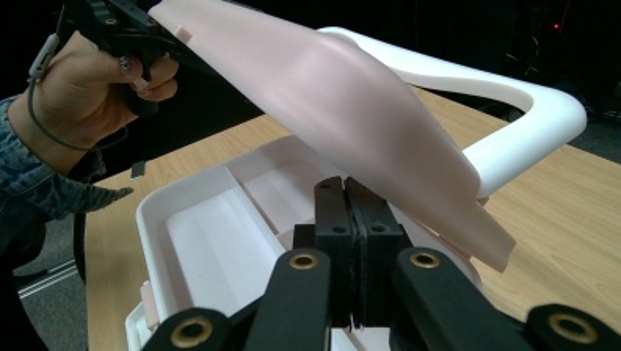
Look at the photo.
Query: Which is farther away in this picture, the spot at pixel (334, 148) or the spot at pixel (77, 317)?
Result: the spot at pixel (77, 317)
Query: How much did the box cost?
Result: Can't tell from the photo.
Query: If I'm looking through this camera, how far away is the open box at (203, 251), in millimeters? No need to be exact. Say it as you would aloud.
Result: two hundred fifty-six millimetres
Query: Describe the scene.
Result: A white, compartmented box with a pale pink lid and a white handle sits on a light wooden table, its lid raised. Black gripper jaws reach in from the bottom of the view, and a person's hand in a denim-like sleeve holds another black device at the upper left. The background is mostly dark.
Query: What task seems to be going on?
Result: Opening or closing a container's lid.
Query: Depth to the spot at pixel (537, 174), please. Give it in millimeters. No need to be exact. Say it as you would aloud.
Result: four hundred fifteen millimetres
